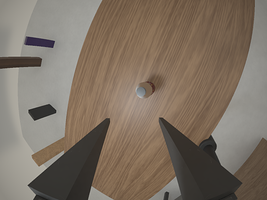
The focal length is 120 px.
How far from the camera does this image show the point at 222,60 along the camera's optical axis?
36.0cm

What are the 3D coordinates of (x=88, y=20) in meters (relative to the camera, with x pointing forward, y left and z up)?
(1.441, 0.698, 1.243)

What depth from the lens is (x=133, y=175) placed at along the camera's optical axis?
609mm

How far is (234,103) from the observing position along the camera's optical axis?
3.418ft

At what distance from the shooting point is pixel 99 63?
1.766 feet

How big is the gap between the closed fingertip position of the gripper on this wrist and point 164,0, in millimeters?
539

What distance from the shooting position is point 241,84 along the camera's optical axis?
0.971m

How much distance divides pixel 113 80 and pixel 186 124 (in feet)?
1.244

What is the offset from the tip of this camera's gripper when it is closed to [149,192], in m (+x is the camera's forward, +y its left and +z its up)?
(0.451, -0.105, -0.589)

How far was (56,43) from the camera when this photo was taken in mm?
1739

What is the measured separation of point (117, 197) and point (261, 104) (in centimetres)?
198.3

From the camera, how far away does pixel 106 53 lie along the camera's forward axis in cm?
51.6

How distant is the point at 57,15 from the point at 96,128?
2820 millimetres

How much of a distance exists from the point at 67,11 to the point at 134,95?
2.334 m

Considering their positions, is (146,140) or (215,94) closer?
(215,94)

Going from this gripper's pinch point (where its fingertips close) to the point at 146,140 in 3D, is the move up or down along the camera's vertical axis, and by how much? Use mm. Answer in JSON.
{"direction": "down", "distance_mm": 169}

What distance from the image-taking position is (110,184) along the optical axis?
703 millimetres

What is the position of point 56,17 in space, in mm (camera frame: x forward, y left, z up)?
(1663, 1633, 1738)

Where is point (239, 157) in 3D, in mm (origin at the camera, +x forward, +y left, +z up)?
(1086, -1568, -851)

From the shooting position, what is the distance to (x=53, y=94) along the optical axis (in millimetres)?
1983

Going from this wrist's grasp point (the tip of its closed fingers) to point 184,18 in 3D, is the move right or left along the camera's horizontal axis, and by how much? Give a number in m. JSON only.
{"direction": "right", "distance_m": 0.210}

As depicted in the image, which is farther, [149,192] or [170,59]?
[149,192]

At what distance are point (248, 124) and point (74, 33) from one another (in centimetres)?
294.9

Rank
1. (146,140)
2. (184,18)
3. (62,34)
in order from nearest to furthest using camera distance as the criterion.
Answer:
(184,18), (146,140), (62,34)

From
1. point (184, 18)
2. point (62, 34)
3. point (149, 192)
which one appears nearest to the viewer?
point (184, 18)

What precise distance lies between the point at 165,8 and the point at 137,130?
574 millimetres

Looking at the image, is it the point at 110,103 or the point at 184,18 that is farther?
the point at 110,103
